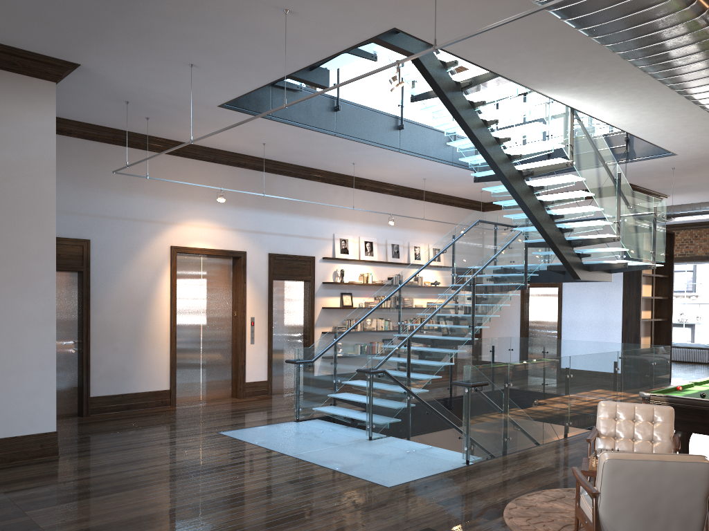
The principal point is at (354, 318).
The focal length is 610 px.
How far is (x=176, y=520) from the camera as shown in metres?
4.99

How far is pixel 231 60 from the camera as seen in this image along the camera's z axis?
665 centimetres

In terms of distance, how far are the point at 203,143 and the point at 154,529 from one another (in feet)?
23.4

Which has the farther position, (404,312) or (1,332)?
(404,312)

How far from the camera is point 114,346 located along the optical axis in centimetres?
963

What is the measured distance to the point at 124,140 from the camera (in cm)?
959

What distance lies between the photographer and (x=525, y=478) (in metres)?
6.29

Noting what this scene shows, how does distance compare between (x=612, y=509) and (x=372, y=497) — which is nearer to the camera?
(x=612, y=509)

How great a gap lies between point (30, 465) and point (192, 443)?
1.82 metres

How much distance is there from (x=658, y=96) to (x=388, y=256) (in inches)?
270

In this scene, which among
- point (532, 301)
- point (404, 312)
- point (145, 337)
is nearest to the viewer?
point (145, 337)

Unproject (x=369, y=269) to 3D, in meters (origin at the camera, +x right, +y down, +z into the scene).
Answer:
(0.32, -1.04, 13.32)

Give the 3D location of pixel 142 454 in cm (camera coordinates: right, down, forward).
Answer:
(-245, 158, 710)

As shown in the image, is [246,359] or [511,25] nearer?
[511,25]

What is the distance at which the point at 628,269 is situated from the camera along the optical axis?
1048 cm

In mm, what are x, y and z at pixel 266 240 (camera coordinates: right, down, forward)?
(-1653, -1442, 11496)

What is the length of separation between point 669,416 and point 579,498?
1.86 metres

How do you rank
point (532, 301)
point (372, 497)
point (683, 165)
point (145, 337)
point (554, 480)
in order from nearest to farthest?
point (372, 497)
point (554, 480)
point (145, 337)
point (683, 165)
point (532, 301)

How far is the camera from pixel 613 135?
448 inches

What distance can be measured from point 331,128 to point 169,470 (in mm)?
5715

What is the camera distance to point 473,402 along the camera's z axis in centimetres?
686

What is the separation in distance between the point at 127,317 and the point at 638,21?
814 cm

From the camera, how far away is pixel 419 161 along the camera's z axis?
37.0 ft
